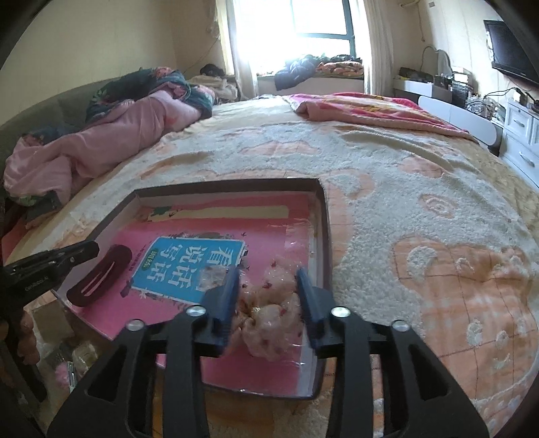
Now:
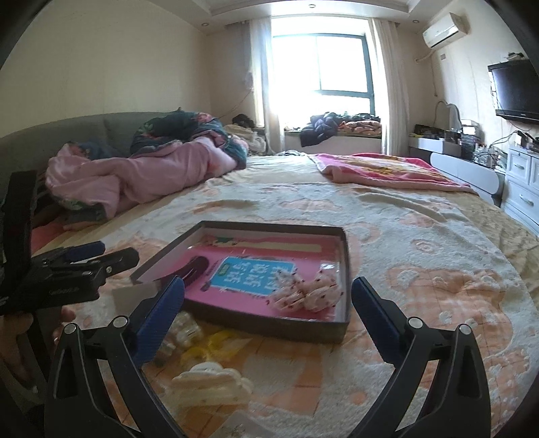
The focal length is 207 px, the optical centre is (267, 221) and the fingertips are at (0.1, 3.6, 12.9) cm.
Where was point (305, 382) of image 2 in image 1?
out of view
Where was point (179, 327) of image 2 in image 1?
[83, 364]
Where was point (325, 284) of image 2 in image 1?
[282, 296]
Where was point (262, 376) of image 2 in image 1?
out of view
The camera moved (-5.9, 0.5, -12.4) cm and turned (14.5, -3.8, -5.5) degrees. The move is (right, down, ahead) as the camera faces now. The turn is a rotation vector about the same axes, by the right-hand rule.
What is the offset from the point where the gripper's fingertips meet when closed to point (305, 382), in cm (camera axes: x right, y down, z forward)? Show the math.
Same point in image 1: out of view, so can't triangulate
Depth ≈ 14.2 cm
Right of the camera ≈ 3.4 cm
Down from the camera ≈ 14.6 cm
Offset = (right, down, depth) - fingertips = (3.4, 14.6, 14.2) - (0.1, 3.6, 12.9) = (3.3, 11.0, 1.3) cm
Between the fingers? no
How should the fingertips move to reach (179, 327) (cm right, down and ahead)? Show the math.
Same point in image 1: (83, 364)
Lens distortion: too large to triangulate
Depth ≈ 18.7 cm
Right of the camera ≈ -9.4 cm
Down from the camera ≈ 11.4 cm
Offset = (right, down, depth) - fingertips = (-9.4, 11.4, 18.7) - (0.1, 3.6, 12.9) = (-9.5, 7.8, 5.8) cm
Between the fingers? no
